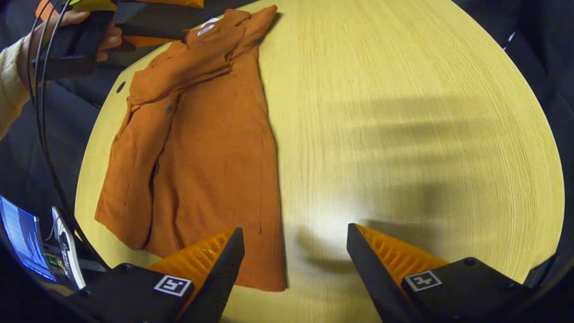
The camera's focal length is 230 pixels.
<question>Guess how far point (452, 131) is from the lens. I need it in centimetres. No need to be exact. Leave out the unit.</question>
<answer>17</answer>
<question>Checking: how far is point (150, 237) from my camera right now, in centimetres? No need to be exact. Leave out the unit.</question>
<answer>28</answer>
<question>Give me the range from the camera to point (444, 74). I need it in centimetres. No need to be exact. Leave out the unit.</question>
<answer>19</answer>
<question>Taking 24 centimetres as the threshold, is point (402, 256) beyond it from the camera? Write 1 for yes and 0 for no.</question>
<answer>0</answer>
